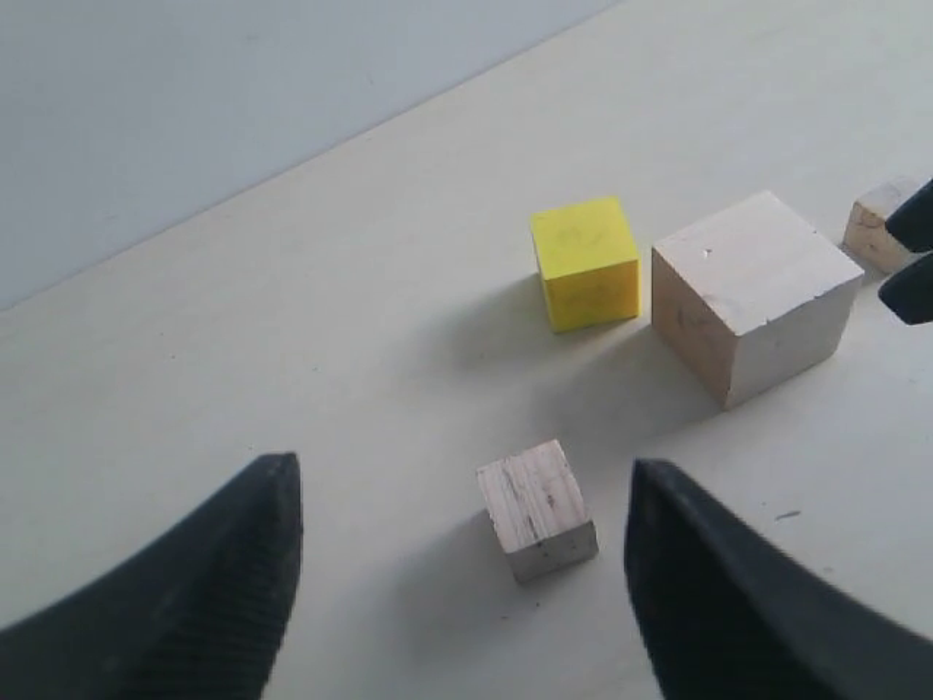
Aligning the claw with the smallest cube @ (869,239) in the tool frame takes 10.3 inches to the right and 1.8 inches down.
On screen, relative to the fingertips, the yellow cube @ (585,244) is higher.
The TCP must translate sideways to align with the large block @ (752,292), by 6.1 inches to the right.
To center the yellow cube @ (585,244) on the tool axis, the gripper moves 3.0 inches to the right and 1.8 inches down.
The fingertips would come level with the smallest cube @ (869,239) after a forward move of 14.1 inches.
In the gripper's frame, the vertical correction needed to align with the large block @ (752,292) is 2.1 inches down.
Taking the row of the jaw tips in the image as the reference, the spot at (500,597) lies below it.
